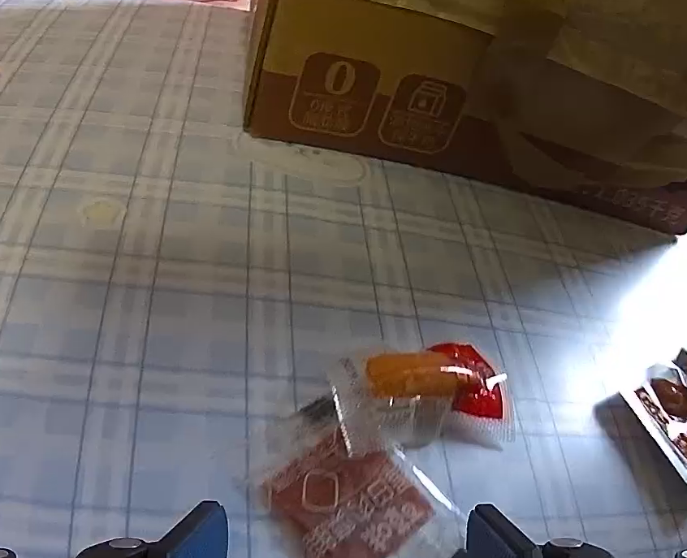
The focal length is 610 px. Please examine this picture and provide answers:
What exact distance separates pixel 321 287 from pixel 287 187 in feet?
0.20

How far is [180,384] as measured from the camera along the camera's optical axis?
0.612 ft

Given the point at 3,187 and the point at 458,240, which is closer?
the point at 3,187

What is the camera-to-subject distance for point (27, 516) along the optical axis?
14.2 centimetres

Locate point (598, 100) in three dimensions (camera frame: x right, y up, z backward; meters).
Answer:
(0.128, 0.094, -0.281)

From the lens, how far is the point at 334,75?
269mm

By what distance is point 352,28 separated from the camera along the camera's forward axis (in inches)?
9.94

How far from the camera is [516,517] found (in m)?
0.18

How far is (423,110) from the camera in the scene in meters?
0.29

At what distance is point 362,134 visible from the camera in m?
0.29

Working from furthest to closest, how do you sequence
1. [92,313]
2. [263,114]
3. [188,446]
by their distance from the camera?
1. [263,114]
2. [92,313]
3. [188,446]

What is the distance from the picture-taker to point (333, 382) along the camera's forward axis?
0.20 metres

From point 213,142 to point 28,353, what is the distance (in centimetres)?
14.3

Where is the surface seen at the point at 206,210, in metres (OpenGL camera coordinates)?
(-0.056, 0.029, -0.247)

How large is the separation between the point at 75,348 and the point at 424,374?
0.12 metres

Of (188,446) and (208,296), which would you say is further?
(208,296)

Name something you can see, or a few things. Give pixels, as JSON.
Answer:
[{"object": "red clear-wrapped packet", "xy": [350, 512]}]
